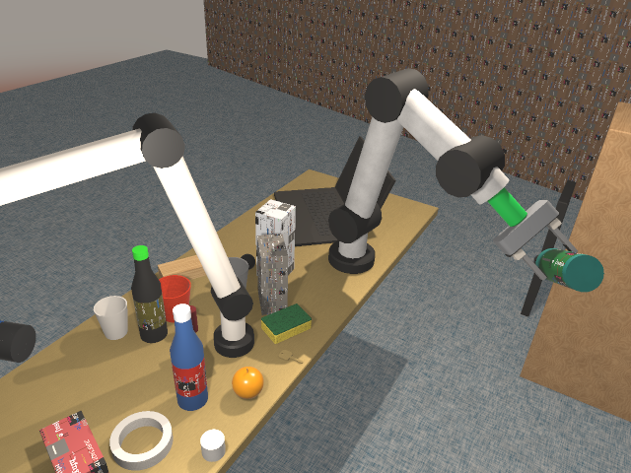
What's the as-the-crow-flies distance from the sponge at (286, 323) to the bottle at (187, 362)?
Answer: 1.0 ft
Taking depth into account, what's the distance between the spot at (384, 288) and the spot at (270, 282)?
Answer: 5.5 ft
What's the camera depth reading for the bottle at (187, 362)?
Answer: 3.1 ft
